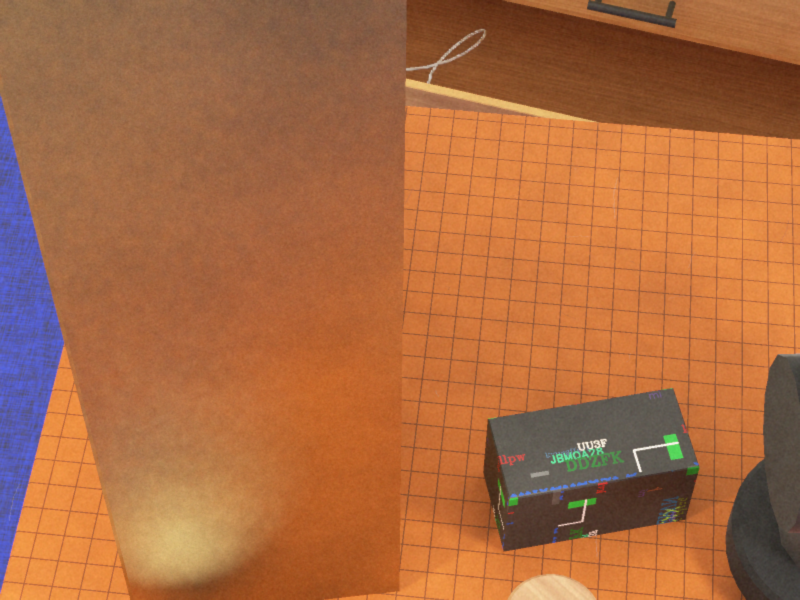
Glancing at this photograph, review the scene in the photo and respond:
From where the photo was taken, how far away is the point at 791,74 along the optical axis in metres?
2.27

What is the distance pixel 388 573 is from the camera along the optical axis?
1.22m

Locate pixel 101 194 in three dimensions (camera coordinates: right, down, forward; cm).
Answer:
(-13.9, -4.9, 86.1)

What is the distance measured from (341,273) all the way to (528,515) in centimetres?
34.3

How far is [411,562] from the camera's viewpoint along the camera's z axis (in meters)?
1.25

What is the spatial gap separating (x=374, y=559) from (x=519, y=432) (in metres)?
0.13

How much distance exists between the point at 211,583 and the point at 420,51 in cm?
120.3

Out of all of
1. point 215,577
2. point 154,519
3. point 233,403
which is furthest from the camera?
point 215,577

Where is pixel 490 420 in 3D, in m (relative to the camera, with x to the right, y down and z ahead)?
(0.060, 0.080, 1.231)

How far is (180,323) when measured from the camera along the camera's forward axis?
954 millimetres

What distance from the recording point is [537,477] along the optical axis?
1207 mm

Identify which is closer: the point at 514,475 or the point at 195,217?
the point at 195,217

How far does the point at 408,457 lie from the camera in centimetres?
129.9

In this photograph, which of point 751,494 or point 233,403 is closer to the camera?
point 233,403

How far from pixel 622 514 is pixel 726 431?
117 millimetres

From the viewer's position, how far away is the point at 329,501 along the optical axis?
112.7cm

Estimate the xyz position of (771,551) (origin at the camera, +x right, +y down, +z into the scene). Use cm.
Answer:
(24.4, 16.5, 121.9)

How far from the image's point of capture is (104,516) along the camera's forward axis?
4.170 feet

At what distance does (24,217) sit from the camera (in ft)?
8.04

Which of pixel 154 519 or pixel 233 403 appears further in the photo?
pixel 154 519

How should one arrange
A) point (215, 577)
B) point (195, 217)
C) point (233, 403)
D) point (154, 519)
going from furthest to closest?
1. point (215, 577)
2. point (154, 519)
3. point (233, 403)
4. point (195, 217)

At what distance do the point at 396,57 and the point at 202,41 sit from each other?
0.09 m

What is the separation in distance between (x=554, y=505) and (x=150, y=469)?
0.29 m
